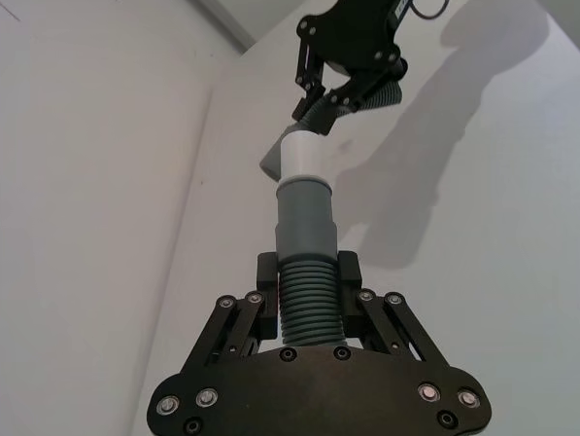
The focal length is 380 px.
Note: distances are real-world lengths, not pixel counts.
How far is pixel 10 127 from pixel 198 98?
393mm

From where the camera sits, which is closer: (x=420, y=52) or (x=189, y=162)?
(x=420, y=52)

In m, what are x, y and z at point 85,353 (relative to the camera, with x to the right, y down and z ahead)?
(-0.244, 0.162, 0.457)

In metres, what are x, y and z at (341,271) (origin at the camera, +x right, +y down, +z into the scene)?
(0.021, 0.022, 0.157)

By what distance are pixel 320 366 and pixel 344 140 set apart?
0.406 meters

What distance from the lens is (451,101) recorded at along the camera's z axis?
0.399m

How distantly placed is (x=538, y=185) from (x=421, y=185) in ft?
0.324

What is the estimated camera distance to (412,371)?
0.106 metres

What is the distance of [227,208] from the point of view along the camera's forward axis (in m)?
0.569

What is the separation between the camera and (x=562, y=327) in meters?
0.221

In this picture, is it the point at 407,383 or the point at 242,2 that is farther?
the point at 242,2

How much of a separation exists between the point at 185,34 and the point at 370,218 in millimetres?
713

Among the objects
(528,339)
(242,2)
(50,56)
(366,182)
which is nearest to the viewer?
(528,339)

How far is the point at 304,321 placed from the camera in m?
0.149

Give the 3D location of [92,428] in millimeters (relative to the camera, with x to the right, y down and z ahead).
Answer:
(-218, 233, 424)

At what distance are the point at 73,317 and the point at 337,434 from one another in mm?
471

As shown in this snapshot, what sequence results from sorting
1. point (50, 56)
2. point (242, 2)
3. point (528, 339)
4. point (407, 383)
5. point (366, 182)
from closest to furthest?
point (407, 383), point (528, 339), point (366, 182), point (50, 56), point (242, 2)

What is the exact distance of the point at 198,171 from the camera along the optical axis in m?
0.710

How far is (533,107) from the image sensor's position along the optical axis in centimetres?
32.9

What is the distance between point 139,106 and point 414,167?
0.519m

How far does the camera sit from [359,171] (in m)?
0.429

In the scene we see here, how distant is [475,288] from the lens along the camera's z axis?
0.267 metres

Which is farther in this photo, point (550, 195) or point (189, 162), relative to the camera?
point (189, 162)
